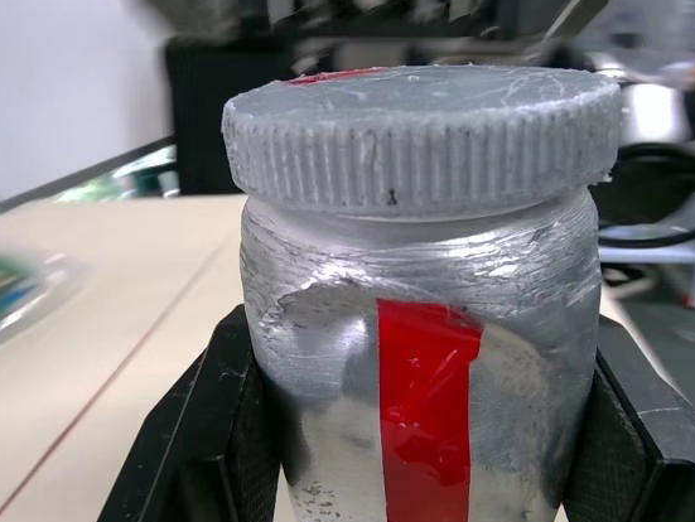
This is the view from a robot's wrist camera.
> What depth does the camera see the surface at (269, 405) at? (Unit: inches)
2.8 in
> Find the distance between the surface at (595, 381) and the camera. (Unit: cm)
6.6 cm
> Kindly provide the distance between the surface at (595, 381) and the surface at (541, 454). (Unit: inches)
0.5 in
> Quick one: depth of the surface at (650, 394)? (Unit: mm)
61 mm
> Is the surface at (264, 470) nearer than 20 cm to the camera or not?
yes
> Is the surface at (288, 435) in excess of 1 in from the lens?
yes
